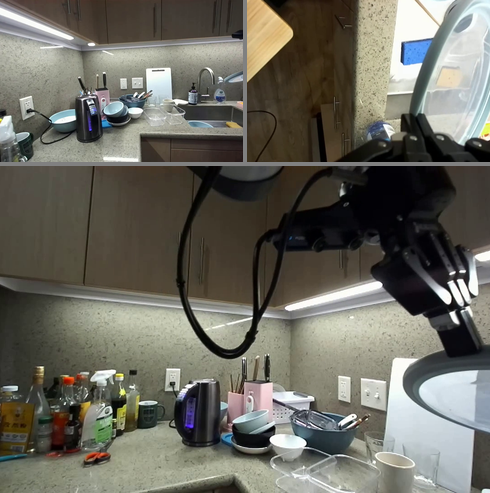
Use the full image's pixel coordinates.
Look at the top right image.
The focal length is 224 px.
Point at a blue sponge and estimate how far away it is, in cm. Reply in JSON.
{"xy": [416, 51], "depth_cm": 71.8}
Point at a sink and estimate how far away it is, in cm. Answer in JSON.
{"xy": [398, 105], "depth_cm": 73.3}
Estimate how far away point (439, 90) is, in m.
0.18
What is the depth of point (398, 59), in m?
0.73
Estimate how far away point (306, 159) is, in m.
1.79
